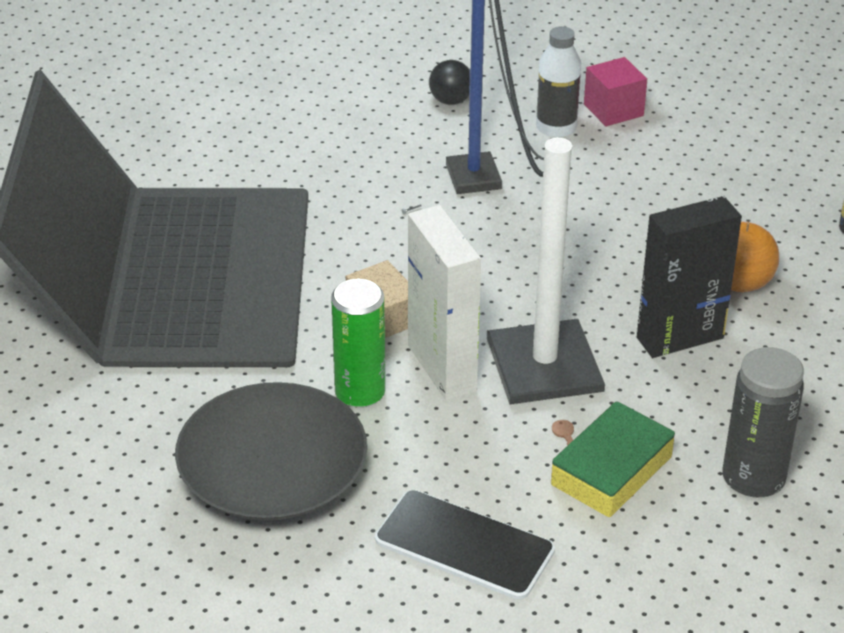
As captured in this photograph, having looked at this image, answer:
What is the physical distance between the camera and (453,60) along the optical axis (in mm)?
2276

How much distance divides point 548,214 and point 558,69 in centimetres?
45.0

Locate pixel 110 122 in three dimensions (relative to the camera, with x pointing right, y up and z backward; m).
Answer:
(-0.388, 0.241, -2.266)

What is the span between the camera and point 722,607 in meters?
1.675

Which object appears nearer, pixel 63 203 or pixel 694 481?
pixel 694 481

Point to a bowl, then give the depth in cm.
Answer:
(271, 450), 182.3 cm

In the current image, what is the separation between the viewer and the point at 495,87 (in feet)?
7.643

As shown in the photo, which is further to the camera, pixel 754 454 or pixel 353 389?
pixel 353 389

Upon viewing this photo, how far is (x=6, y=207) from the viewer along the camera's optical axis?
185.6 centimetres

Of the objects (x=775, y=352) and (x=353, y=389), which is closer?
(x=775, y=352)

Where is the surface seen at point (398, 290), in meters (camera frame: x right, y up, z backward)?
(-0.025, 0.028, -1.951)

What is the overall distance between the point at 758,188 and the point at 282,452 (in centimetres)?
70.2

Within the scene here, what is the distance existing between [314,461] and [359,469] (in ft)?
0.242

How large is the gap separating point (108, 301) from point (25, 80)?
49.2 cm

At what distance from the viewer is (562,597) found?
1684 mm

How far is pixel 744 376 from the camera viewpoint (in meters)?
1.700

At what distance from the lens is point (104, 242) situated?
2017mm

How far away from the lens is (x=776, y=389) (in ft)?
5.525
